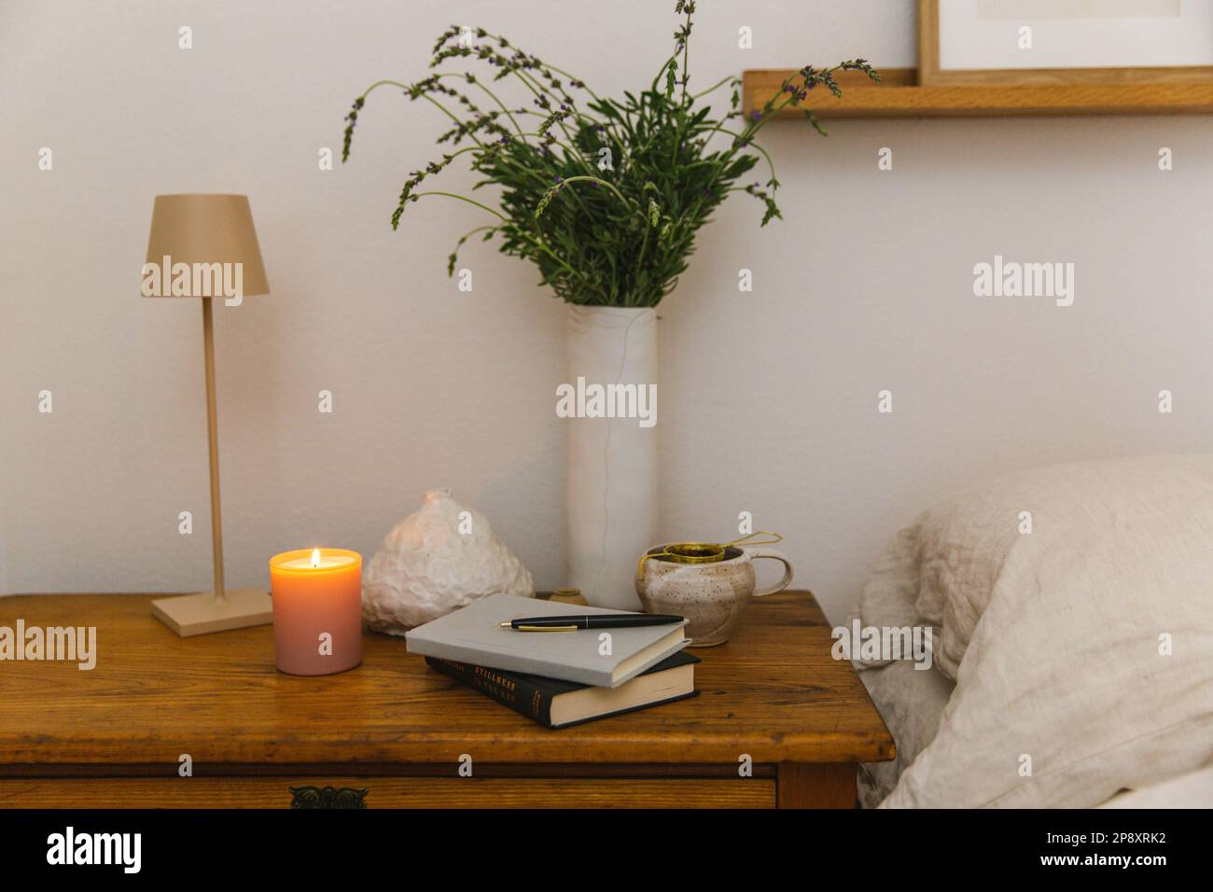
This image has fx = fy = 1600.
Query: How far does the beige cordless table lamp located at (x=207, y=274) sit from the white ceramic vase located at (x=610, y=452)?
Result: 1.2 ft
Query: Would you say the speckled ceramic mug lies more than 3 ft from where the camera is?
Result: Yes
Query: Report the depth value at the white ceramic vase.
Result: 4.3 ft
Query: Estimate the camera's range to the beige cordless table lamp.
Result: 4.2 ft
